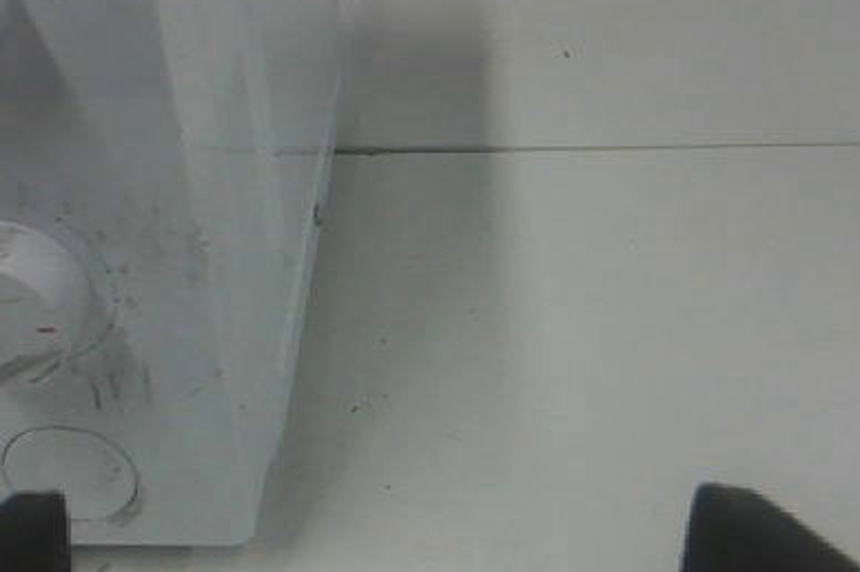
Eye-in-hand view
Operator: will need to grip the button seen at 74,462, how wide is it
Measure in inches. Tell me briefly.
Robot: The span of the button seen at 74,462 from edge to edge is 1.4 in.
